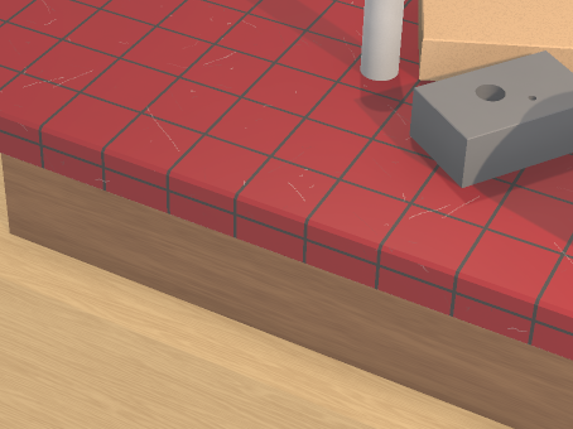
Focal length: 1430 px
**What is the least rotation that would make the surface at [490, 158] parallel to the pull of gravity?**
~0°.

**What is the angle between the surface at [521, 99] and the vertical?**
~89°.

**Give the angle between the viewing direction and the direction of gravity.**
~51°.

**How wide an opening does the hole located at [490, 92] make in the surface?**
~0.016 metres.

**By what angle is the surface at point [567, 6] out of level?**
~0°.

